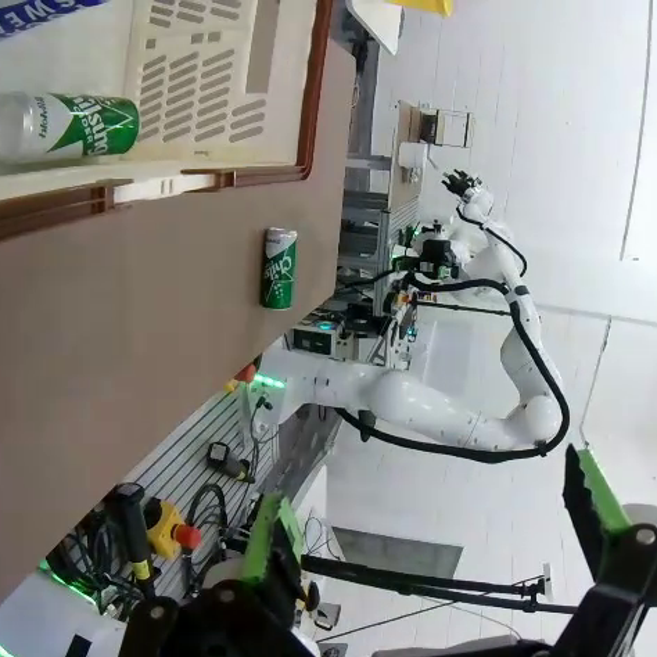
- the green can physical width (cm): 5.6
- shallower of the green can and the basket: basket
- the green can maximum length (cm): 13.2
